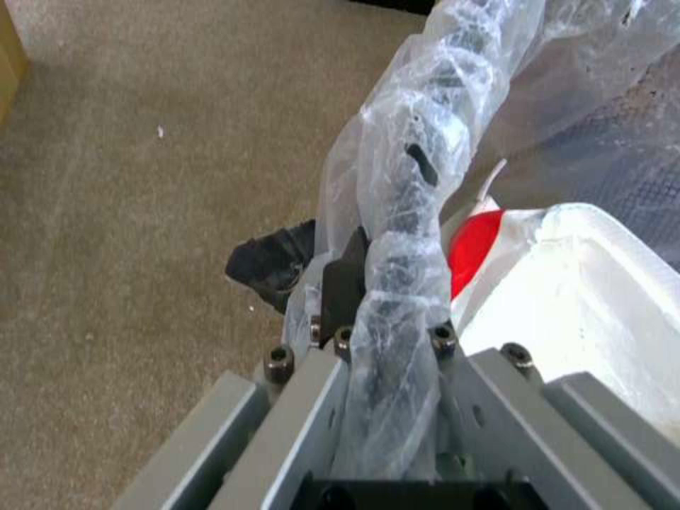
(1) the spot at pixel (440, 333) vs the spot at pixel (144, 311), which is further away
Solution: spot at pixel (144, 311)
(2) the spot at pixel (143, 235) vs the spot at pixel (341, 389), which is further away
Solution: spot at pixel (143, 235)
(3) the spot at pixel (31, 485) vs the spot at pixel (381, 40), which is further away
Solution: spot at pixel (381, 40)
(4) How far does the camera sit from the spot at pixel (130, 121)? Answer in centimetres. Digits only.
Solution: 47.9
(5) In the actual world, the spot at pixel (341, 389) is how far from the spot at pixel (440, 333)? Answer in centimetres. Digits only.
Solution: 3.2
